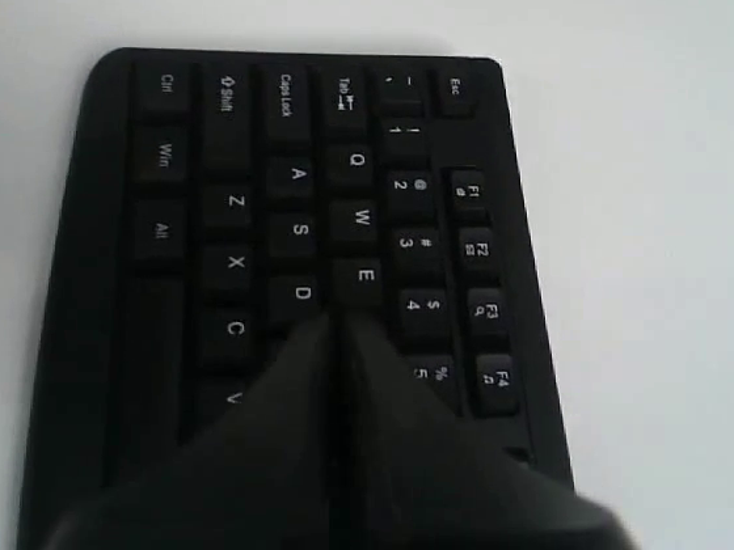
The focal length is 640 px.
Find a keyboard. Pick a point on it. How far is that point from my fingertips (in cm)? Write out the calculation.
Where the fingertips would meet: at (336, 391), depth ≈ 12.0 cm
Keyboard: at (252, 193), depth ≈ 19.6 cm
Forward = object depth - fingertip depth = 19.6 - 12.0 = 7.6 cm
Right of the fingertips ≈ -2.5 cm
Down from the fingertips ≈ -3.9 cm
Total distance = √(forward² + right² + down²) = √(7.6² + (-2.5)² + (-3.9)²) = 8.9 cm
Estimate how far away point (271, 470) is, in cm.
6.5
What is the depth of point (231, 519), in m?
0.054
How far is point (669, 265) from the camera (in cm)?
23.0
